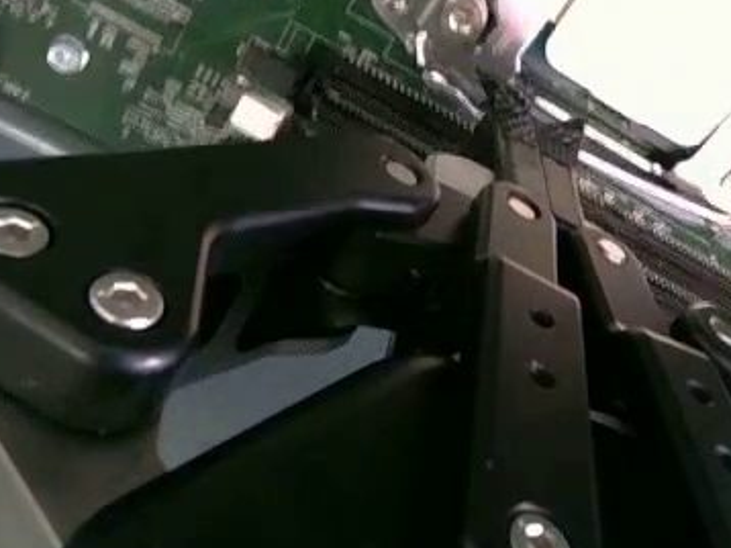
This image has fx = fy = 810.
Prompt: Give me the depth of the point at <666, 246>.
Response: 178 mm or so.

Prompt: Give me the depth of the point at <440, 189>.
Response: 123 mm or so.

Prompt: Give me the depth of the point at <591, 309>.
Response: 108 mm or so.

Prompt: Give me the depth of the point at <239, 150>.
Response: 101 mm or so.

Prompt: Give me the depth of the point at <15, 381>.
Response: 74 mm or so.

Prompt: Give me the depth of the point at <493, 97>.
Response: 154 mm or so.

